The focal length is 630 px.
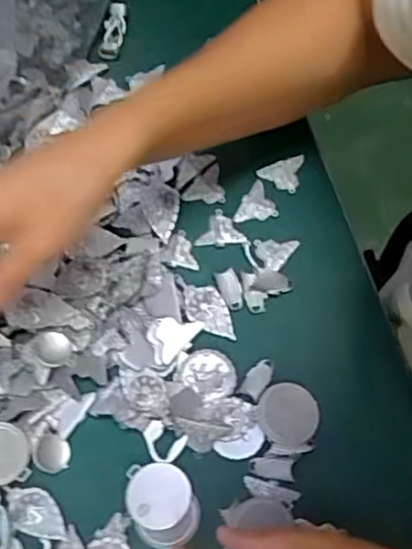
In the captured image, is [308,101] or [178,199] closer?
[308,101]

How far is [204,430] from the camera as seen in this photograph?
398 millimetres

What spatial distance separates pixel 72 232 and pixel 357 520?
246 mm

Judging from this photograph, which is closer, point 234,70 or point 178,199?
point 234,70

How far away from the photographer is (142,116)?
328 mm

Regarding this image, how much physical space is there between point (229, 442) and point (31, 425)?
0.424 ft

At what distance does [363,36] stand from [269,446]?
26.6cm

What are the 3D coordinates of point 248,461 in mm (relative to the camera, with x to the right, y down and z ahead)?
(27, 121, 398)

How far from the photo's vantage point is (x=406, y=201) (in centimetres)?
122.2

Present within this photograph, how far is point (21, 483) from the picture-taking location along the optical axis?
0.400 m

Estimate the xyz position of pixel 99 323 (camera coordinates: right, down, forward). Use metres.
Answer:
(-0.071, 0.033, 0.423)

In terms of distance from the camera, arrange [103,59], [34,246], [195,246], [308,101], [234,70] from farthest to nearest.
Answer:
[103,59], [195,246], [308,101], [234,70], [34,246]

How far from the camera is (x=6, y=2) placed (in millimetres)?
478

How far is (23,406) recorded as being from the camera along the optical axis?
40.8 centimetres

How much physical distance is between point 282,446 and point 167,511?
0.274 ft

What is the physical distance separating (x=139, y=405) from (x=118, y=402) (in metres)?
0.015

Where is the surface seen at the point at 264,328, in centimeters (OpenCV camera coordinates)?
(4.0, 3.7, 42.7)

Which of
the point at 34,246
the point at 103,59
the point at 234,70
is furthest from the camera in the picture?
the point at 103,59

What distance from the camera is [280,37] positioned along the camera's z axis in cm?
37.7

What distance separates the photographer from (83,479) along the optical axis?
0.404m

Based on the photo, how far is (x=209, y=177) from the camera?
471 millimetres

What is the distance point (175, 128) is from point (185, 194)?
121 millimetres
